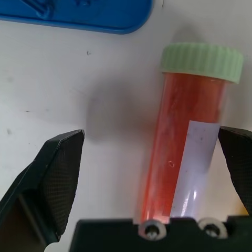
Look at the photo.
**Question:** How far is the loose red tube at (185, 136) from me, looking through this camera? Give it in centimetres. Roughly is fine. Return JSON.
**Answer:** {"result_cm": 9}

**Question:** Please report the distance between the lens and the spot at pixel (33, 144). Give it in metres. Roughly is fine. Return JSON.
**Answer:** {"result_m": 0.12}

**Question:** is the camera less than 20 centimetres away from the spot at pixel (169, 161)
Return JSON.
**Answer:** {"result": true}

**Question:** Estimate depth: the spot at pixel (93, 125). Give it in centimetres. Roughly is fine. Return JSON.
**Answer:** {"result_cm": 12}

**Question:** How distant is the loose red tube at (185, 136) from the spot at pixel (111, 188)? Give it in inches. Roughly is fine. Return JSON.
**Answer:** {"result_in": 2}

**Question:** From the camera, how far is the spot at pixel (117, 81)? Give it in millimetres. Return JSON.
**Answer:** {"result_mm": 112}

